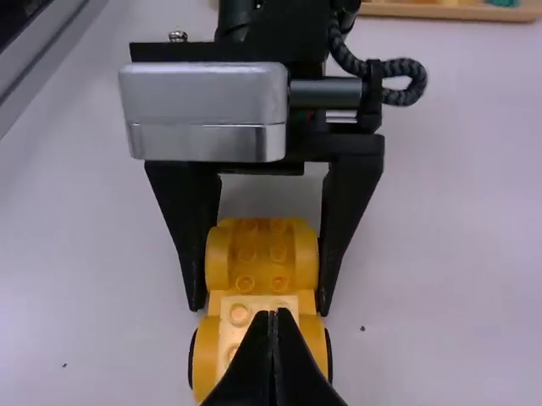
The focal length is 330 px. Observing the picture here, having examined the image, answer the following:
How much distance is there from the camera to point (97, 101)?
27.8 cm

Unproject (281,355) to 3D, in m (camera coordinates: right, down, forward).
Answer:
(0.002, 0.030, 0.067)

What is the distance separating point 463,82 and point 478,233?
16.2cm

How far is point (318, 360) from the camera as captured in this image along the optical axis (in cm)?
13.3

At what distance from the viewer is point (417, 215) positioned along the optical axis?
0.688 ft

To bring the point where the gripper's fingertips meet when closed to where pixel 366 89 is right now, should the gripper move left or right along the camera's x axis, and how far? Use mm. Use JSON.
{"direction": "right", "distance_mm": 31}

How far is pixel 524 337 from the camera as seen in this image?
16.6 centimetres

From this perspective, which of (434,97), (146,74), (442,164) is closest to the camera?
(146,74)

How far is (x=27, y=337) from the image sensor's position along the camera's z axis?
6.54 inches

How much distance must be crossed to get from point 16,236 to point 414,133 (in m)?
0.281

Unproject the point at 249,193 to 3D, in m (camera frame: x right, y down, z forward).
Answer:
(-0.015, -0.009, 0.220)

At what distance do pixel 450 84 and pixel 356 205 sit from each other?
0.222 meters

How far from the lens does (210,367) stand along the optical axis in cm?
13.4

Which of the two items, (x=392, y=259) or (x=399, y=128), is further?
(x=399, y=128)

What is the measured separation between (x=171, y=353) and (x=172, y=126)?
0.120 metres

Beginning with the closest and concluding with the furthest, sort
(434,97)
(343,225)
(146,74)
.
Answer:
(146,74) → (343,225) → (434,97)

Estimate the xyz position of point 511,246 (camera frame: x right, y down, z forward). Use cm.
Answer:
(14.3, 2.4, 19.6)

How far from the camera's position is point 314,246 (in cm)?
16.2

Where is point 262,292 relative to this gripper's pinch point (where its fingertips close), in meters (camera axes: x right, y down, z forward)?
(-0.005, 0.006, 0.063)

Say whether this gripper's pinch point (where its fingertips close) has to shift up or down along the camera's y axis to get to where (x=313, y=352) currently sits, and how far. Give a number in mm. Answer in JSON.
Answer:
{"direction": "down", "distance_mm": 24}

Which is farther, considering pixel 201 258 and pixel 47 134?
pixel 47 134

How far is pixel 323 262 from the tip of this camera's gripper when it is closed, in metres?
0.064

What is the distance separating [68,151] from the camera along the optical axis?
243 mm

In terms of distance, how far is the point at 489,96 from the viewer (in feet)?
0.920

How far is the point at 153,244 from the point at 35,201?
9.1 centimetres

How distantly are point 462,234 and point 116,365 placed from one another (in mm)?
205

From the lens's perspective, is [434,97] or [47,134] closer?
[47,134]
